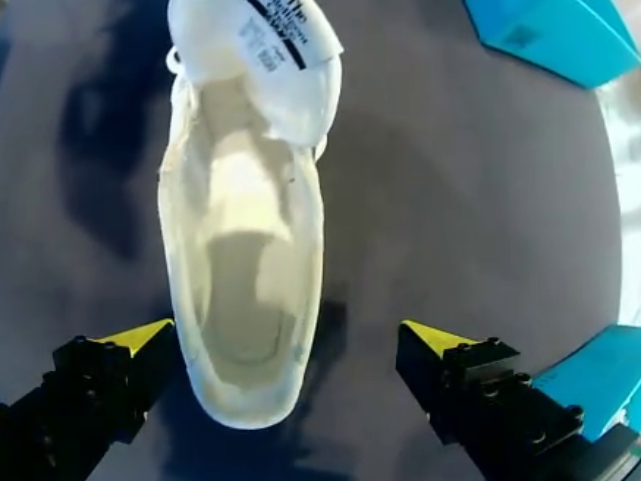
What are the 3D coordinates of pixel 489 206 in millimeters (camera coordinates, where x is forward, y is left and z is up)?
(272, -168, 30)

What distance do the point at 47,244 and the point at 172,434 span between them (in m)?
0.20

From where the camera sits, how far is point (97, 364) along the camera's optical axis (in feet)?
0.21

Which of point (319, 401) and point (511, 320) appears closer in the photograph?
point (319, 401)

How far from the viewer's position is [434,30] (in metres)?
0.27

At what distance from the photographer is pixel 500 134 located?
0.917ft

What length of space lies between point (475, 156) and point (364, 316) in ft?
0.61

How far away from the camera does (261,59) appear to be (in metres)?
0.11

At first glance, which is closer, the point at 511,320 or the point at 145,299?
the point at 145,299

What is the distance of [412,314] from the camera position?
25.2cm

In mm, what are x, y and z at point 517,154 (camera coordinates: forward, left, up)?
(284, -222, 89)

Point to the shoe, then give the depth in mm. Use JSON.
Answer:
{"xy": [247, 207], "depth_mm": 203}

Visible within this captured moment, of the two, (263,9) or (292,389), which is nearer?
(263,9)

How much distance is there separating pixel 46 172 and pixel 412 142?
329mm

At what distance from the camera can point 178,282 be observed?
133 mm

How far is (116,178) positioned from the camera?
201 mm

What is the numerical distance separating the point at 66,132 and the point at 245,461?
1.094ft

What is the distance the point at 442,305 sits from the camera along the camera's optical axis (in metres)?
0.26
